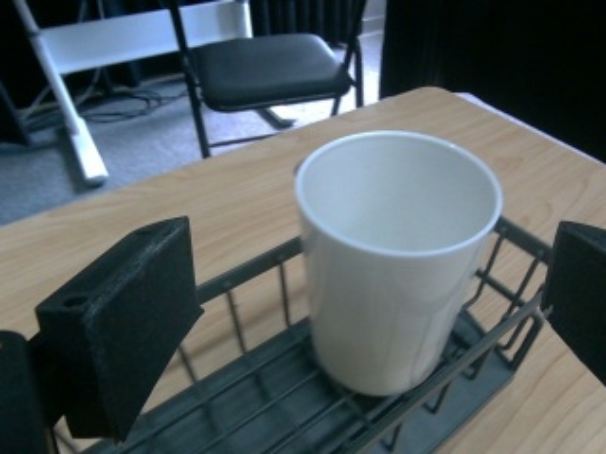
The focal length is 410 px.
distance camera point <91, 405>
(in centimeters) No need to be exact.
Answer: 7
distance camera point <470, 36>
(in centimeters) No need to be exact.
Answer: 130
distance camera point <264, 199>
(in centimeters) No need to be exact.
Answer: 38
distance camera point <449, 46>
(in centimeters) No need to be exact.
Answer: 133
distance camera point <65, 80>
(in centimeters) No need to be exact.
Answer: 181
